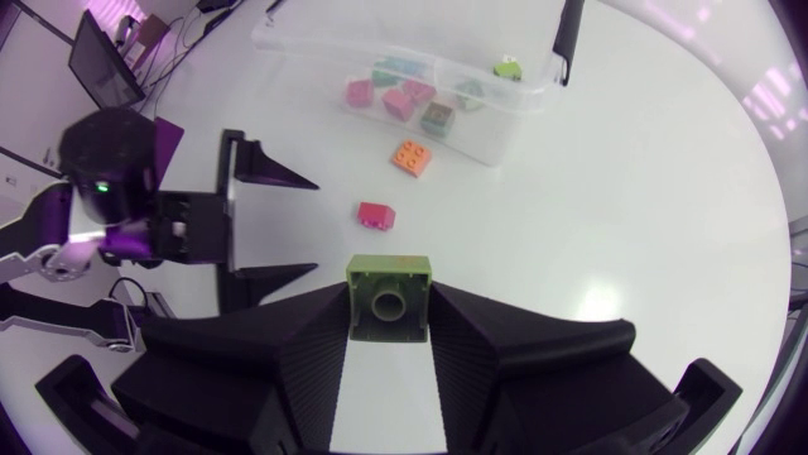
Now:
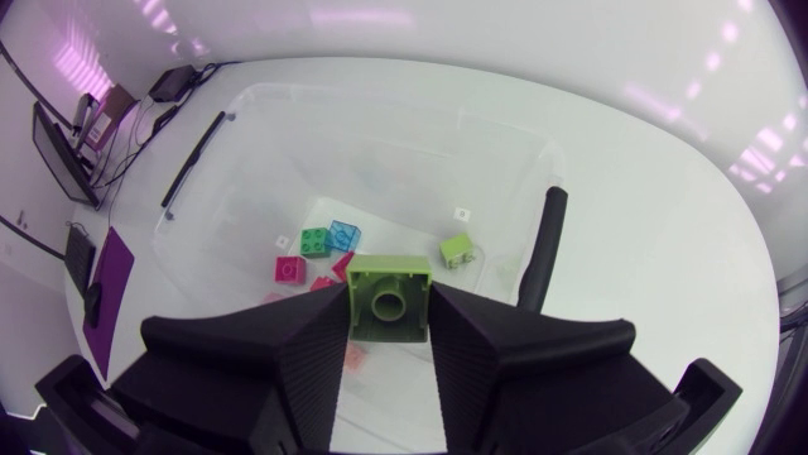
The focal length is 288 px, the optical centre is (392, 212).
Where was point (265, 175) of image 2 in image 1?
[349, 11]
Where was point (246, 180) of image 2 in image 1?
[335, 9]
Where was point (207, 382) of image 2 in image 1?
on the gripper
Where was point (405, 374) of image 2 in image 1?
[464, 175]
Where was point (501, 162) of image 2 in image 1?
out of view
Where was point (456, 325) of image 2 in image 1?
on the gripper
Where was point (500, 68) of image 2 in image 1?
out of view
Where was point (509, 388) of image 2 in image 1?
on the gripper
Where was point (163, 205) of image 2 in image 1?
[268, 9]
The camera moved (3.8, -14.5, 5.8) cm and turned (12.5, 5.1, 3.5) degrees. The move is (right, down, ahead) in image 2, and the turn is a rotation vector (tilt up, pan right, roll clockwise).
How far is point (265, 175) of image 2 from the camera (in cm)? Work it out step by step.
In image 1: (349, 11)
Lens distortion: too large to triangulate
Depth by eye ≈ 28.9 cm
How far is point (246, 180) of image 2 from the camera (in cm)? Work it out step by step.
In image 1: (335, 9)
Lens distortion: too large to triangulate
Depth by eye ≈ 26.7 cm
